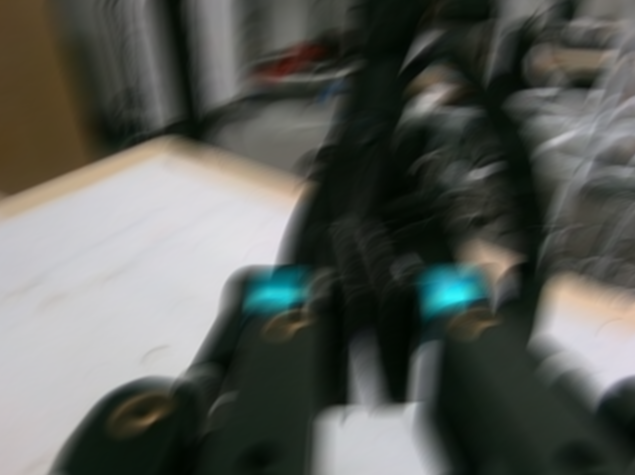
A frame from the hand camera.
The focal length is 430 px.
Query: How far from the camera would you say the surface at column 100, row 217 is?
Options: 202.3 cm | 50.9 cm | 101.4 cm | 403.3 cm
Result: 50.9 cm
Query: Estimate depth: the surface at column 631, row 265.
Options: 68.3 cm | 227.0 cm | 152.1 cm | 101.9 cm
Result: 152.1 cm
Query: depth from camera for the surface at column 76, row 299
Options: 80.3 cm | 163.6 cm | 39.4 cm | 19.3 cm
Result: 39.4 cm
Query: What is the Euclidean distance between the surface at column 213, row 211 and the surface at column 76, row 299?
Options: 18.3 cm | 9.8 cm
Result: 18.3 cm
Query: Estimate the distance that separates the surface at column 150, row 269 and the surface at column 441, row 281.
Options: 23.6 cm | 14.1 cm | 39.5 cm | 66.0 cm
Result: 39.5 cm
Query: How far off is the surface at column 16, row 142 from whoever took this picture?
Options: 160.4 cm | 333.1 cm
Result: 160.4 cm
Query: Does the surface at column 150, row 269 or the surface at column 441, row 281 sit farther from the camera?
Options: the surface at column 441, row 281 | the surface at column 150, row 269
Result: the surface at column 150, row 269
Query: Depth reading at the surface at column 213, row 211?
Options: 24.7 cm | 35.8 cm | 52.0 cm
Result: 52.0 cm
